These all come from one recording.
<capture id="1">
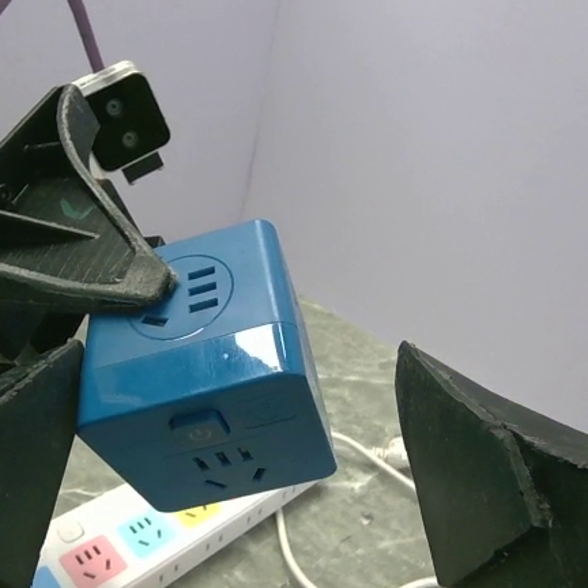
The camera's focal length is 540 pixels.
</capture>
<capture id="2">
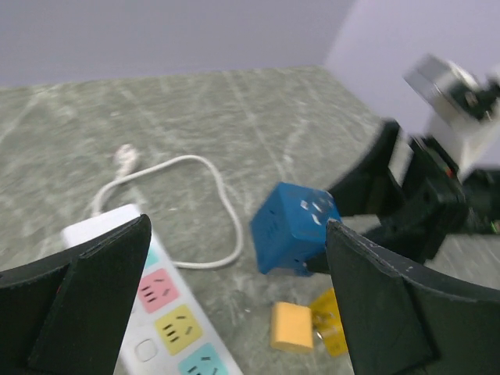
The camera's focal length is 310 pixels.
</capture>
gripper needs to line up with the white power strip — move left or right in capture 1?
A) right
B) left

B

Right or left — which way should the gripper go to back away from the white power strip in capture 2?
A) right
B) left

A

